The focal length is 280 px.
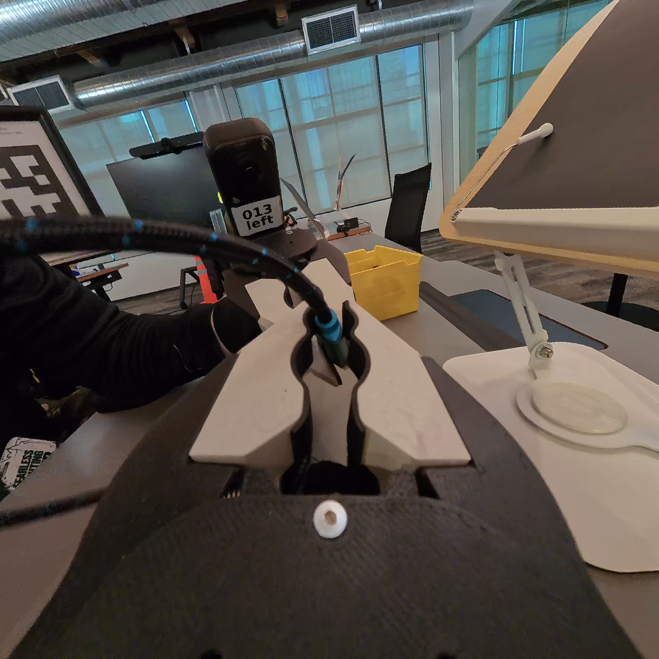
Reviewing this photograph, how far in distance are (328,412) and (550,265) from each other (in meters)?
3.019

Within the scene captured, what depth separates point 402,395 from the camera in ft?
0.263

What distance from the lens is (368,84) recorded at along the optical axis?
4.414 metres

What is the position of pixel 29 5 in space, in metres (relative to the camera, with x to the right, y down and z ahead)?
(-2.486, -2.685, 2.292)

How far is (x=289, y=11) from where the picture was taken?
11.831ft

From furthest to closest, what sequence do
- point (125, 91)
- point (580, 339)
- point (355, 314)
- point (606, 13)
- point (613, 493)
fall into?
point (125, 91) > point (580, 339) > point (606, 13) > point (613, 493) > point (355, 314)

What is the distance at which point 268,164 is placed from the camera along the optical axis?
192 mm

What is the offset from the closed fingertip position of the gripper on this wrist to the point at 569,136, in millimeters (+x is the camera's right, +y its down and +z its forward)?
(180, -130, 55)

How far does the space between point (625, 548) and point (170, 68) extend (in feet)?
17.352

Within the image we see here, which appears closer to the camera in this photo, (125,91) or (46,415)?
(46,415)

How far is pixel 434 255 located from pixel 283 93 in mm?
3543

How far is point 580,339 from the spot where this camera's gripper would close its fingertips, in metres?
0.362

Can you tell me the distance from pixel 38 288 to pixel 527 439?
53.2 cm

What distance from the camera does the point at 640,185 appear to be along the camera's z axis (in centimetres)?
14.6

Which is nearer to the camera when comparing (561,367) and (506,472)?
(506,472)

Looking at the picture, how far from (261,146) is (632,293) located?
2520 mm

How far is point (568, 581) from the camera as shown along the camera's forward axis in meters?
0.046

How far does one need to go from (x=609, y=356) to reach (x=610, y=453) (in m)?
0.152

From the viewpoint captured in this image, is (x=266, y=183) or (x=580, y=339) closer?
(x=266, y=183)

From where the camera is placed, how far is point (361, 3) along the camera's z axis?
3.717 meters

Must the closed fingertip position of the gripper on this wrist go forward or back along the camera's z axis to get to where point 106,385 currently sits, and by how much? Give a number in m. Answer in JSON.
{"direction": "forward", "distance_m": 0.233}

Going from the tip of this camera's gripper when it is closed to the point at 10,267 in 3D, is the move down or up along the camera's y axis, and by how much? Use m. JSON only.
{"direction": "up", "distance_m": 0.054}

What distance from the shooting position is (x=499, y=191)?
0.248 meters

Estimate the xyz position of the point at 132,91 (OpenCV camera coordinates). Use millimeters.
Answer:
(-2577, -3107, 3614)

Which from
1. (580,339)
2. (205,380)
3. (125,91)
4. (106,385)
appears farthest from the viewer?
(125,91)

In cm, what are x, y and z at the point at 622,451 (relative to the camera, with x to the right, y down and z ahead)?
(21.7, 9.0, 20.5)

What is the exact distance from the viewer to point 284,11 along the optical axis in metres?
3.432
